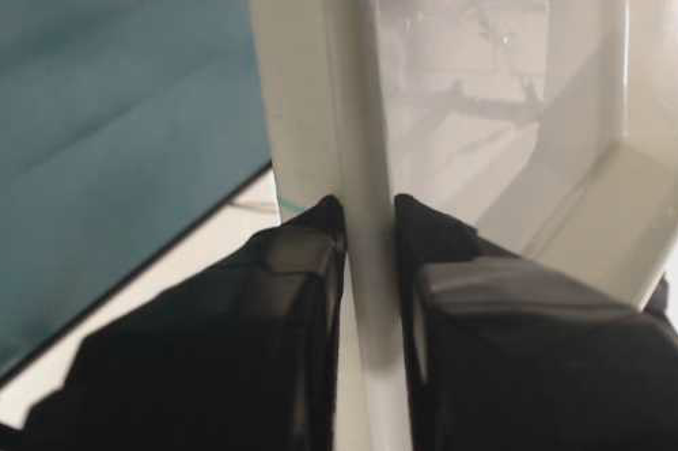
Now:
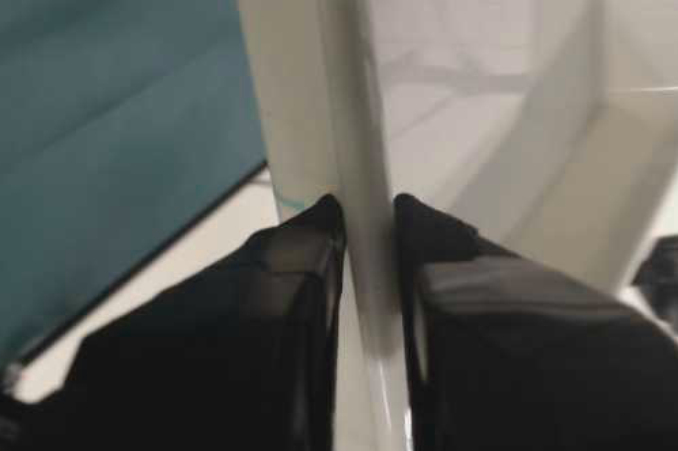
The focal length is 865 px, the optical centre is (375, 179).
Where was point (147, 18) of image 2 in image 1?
[127, 42]
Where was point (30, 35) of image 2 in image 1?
[12, 59]
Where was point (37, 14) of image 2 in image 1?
[19, 37]
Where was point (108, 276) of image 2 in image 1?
[85, 297]
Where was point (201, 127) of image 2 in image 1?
[180, 149]
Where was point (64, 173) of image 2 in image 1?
[43, 194]
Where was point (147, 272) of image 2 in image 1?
[124, 293]
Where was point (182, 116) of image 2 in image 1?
[161, 138]
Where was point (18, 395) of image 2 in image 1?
out of view
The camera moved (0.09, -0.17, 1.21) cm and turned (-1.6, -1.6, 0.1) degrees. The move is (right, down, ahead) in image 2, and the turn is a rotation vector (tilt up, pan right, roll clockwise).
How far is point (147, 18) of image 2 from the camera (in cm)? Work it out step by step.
In image 1: (127, 42)
Lens distortion: small
With the camera's turn undone = (127, 42) rotated by (1.6, 1.6, -0.1) degrees = (152, 19)
Shift in x = 152 - 147 = 5 px, too small to triangulate
Depth ~ 68.1 cm
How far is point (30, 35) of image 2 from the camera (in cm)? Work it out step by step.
In image 1: (12, 59)
Lens distortion: small
With the camera's turn undone = (12, 59) rotated by (1.6, 1.6, -0.1) degrees = (38, 36)
Shift in x = 38 - 30 = 8 px, too small to triangulate
Depth ~ 59.0 cm
